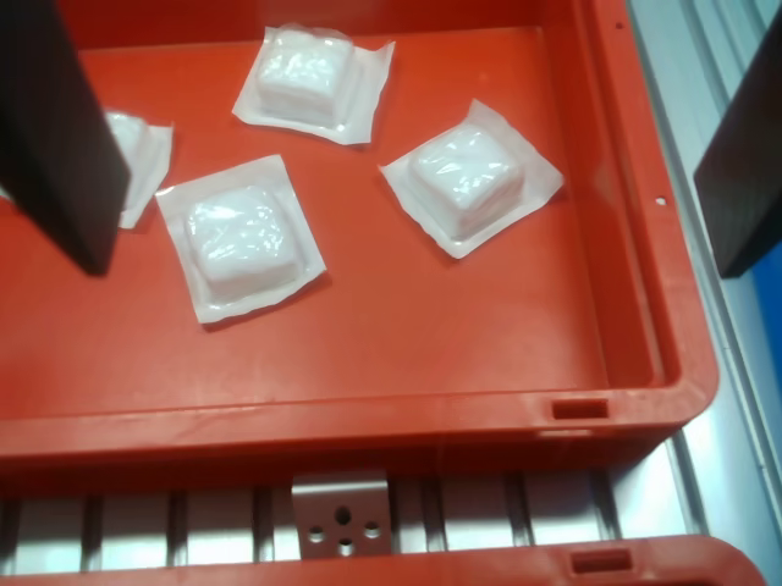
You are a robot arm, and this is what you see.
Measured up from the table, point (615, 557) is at 3 inches.
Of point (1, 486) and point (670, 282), point (670, 282) is higher.
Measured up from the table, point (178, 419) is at 3 inches.
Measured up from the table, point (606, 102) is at 3 inches.
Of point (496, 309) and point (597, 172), point (597, 172) is higher.
